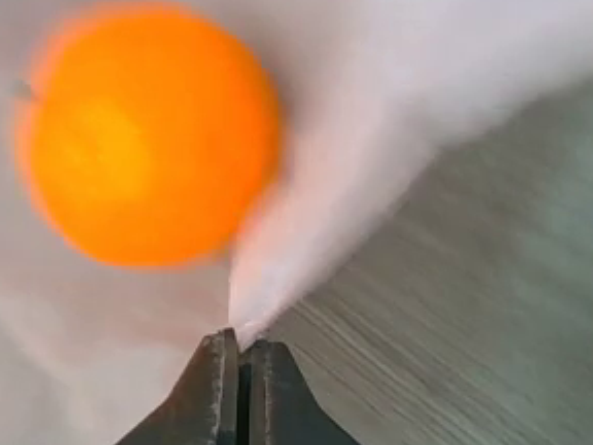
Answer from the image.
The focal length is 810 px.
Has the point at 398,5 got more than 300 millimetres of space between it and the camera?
no

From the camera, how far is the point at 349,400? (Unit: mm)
It's 232 millimetres away.

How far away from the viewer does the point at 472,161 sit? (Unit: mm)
Looks like 218 millimetres.

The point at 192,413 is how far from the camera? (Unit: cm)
Approximately 10.3 centimetres.

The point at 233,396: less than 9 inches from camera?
yes

